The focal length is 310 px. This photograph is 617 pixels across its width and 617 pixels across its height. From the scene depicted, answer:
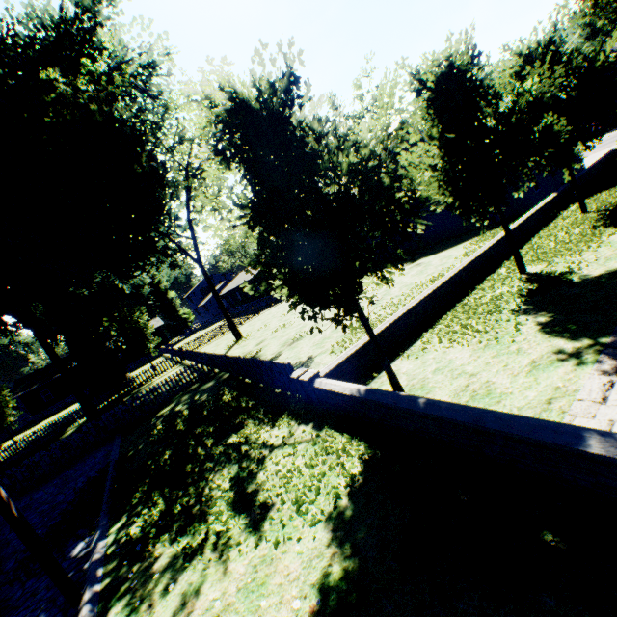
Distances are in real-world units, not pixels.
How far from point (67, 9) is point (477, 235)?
35934 mm

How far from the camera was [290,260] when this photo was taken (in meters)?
6.55

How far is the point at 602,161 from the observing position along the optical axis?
20688 mm

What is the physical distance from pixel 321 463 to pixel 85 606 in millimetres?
4857

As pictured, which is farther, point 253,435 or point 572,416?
point 253,435

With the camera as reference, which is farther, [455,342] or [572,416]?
[455,342]

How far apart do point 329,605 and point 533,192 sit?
2418cm

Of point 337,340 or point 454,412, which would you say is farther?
point 337,340

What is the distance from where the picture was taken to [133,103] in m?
16.5

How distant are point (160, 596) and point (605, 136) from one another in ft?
209

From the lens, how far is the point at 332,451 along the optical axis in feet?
20.9

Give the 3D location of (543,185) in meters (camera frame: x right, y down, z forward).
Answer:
(15.68, -8.21, 20.61)

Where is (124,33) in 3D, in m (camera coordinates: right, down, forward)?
(-14.24, -21.34, 23.92)

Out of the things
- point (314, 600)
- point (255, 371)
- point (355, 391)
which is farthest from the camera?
point (255, 371)

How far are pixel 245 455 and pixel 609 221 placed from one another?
14783 millimetres

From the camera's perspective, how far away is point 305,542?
4723 millimetres

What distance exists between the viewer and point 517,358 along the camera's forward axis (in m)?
6.47

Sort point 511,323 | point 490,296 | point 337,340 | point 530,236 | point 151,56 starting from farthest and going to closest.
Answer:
point 151,56 > point 530,236 > point 337,340 > point 490,296 > point 511,323

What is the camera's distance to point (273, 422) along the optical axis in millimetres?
8977

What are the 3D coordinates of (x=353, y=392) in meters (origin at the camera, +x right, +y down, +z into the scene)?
(0.97, 1.82, 6.66)

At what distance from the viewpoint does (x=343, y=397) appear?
7098 mm

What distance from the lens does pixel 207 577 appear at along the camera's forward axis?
4.96 meters

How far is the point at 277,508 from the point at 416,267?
17.4 meters
